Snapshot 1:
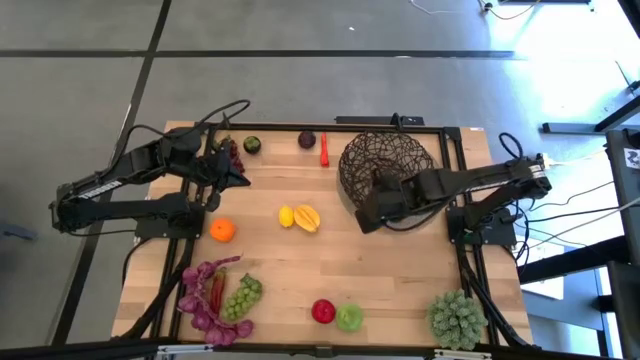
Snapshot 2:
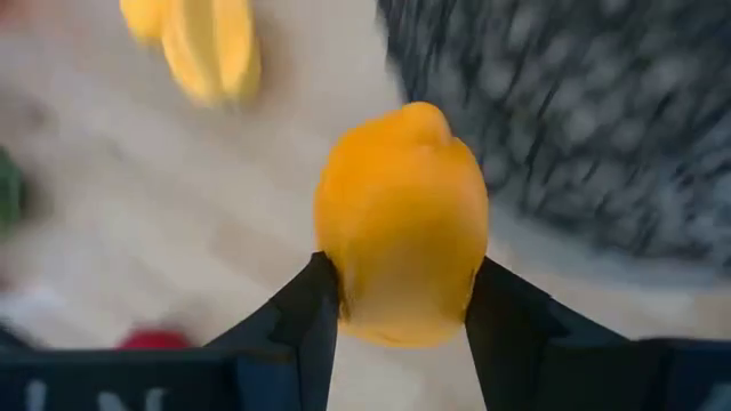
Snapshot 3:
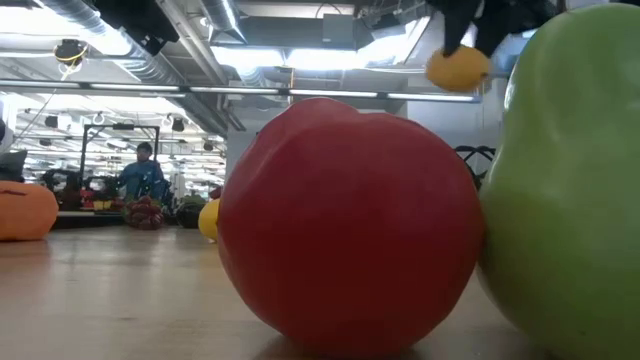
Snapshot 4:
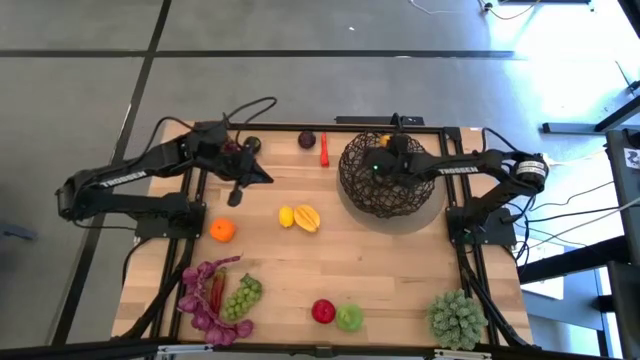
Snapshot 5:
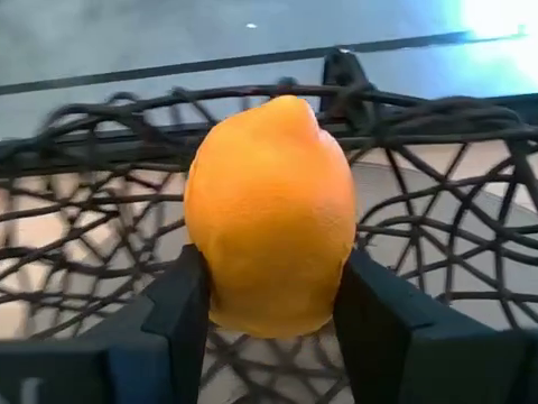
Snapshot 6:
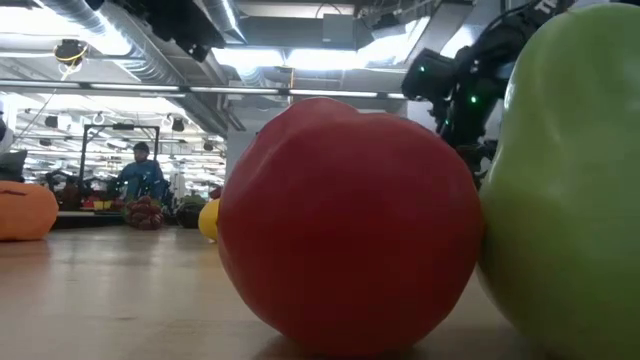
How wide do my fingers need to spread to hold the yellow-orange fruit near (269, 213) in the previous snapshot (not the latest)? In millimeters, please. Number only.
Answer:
44
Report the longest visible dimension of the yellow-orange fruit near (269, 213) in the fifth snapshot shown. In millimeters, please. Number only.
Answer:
64
